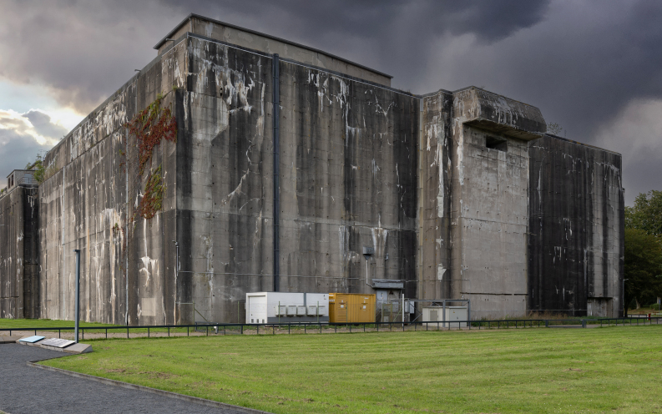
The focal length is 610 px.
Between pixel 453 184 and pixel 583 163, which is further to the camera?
pixel 583 163

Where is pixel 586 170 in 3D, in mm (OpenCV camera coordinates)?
(27954, -3949, 69425)

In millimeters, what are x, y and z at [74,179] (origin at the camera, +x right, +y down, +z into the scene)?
(-25981, -2773, 60725)

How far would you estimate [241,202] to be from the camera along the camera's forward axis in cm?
4415

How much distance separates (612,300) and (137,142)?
177 feet

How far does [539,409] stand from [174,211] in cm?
3285

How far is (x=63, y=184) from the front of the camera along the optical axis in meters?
64.1

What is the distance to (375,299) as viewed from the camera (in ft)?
155

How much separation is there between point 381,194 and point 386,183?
3.75ft

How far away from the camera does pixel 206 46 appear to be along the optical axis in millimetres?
43173

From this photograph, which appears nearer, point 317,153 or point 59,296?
point 317,153

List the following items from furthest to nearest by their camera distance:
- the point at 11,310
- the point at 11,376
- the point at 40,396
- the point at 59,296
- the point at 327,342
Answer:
the point at 11,310, the point at 59,296, the point at 327,342, the point at 11,376, the point at 40,396

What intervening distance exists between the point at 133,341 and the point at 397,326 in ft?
70.2

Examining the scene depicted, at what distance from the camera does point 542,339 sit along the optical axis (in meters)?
29.8

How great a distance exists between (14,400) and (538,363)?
15089 millimetres

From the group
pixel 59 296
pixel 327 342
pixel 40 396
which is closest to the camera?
pixel 40 396

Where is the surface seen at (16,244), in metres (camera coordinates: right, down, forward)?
(-38.62, 4.63, 72.81)

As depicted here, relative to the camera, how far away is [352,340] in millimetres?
30477

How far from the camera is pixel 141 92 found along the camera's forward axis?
47527mm

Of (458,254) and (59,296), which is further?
(59,296)

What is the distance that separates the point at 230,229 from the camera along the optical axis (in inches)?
1715

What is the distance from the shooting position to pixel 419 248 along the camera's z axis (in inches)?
2140

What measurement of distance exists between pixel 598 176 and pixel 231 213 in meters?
45.9
